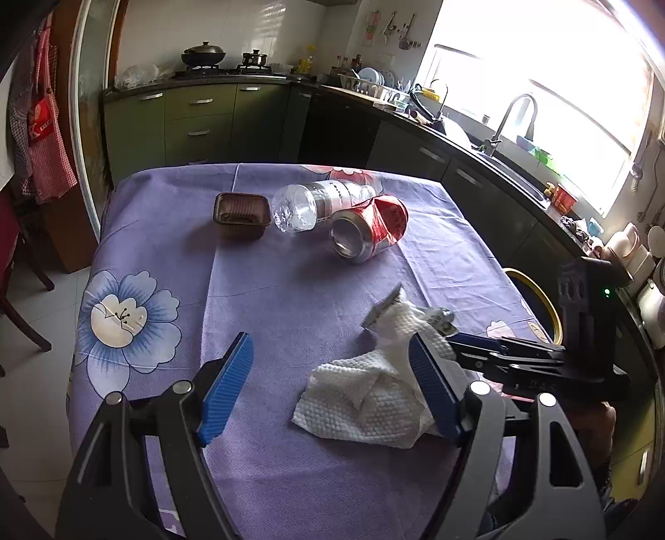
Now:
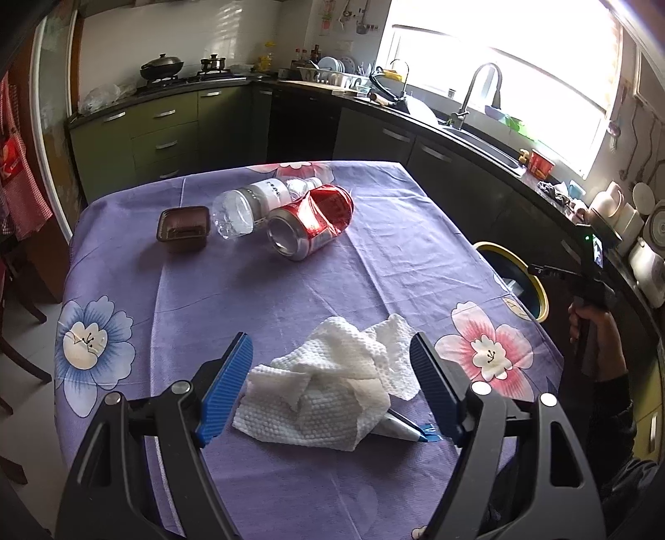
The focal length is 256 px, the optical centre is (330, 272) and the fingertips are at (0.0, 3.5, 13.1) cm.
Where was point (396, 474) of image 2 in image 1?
[440, 473]
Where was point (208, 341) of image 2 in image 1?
[266, 332]
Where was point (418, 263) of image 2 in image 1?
[459, 280]
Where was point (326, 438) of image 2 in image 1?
[387, 435]
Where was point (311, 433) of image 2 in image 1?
[373, 430]
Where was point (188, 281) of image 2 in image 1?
[243, 269]
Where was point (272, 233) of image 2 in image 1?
[334, 233]
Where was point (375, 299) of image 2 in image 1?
[424, 308]
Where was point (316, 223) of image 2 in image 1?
[378, 230]
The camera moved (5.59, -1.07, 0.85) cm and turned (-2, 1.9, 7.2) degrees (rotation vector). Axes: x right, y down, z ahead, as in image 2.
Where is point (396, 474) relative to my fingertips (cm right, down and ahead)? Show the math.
Same point in image 1: (440, 473)
Lens distortion: too large to triangulate
Depth ≈ 15.8 cm
Right of the camera ≈ 5.5 cm
Down from the camera ≈ 16.7 cm
Offset = (right, down, depth) - fingertips = (5.5, 16.7, 15.8) - (0.0, 3.5, 13.1) = (5.5, 13.2, 2.7) cm
Between the fingers? no
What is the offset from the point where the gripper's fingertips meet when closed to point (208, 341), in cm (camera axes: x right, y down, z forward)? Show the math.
Same point in image 1: (266, 332)
Lens distortion: too large to triangulate
Depth ≈ 21.4 cm
Right of the camera ≈ -11.4 cm
Down from the camera ≈ 6.5 cm
Offset = (right, down, depth) - fingertips = (-11.4, 6.5, 21.4) - (0.0, 3.5, 13.1) = (-11.4, 3.0, 8.3) cm
Between the fingers? no
